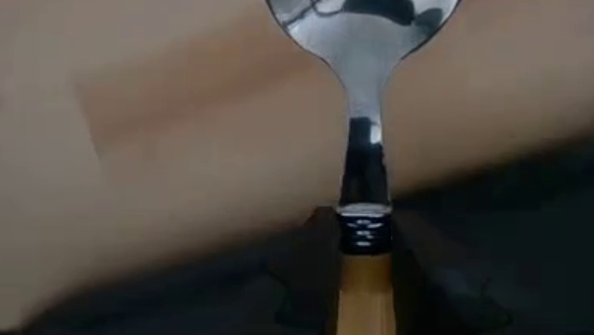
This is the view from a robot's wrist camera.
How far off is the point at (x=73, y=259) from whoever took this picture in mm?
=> 200 millimeters.
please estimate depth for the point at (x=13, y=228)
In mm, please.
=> 200 millimeters.
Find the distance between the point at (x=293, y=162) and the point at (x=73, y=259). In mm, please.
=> 95 millimeters.
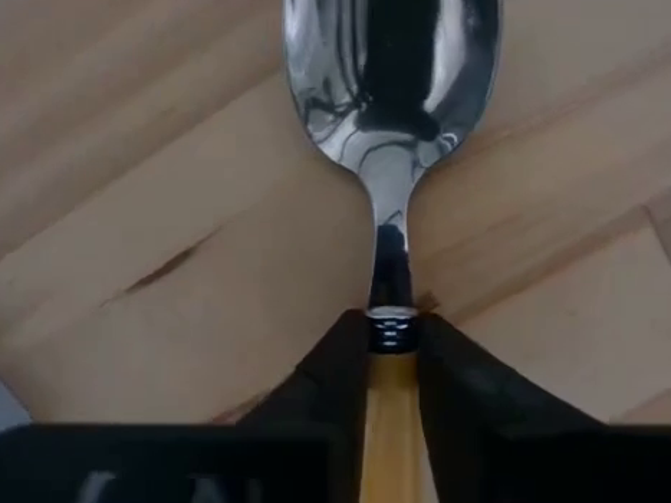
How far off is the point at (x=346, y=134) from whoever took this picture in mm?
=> 92 millimeters.
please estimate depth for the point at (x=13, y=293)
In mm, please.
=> 103 millimeters.
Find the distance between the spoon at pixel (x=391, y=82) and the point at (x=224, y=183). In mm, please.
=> 39 millimeters.
